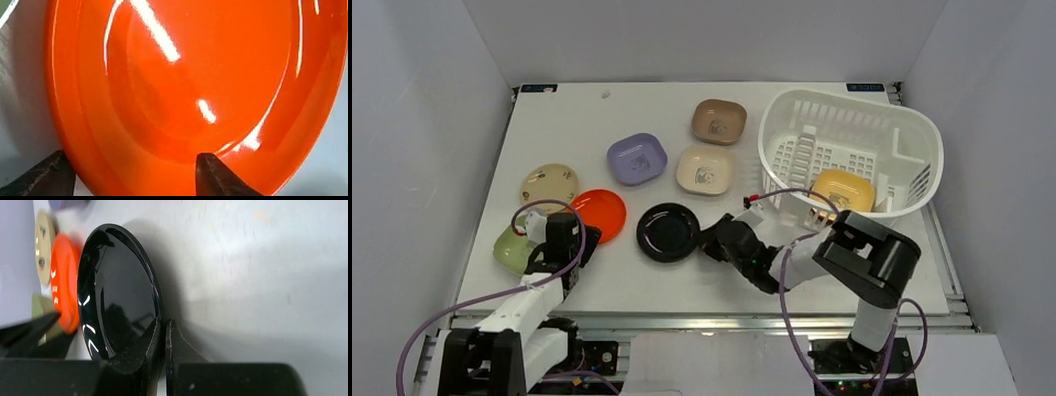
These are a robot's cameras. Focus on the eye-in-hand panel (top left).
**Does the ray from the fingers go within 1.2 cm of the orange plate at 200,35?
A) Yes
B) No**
B

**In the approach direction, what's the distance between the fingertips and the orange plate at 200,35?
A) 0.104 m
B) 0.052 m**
B

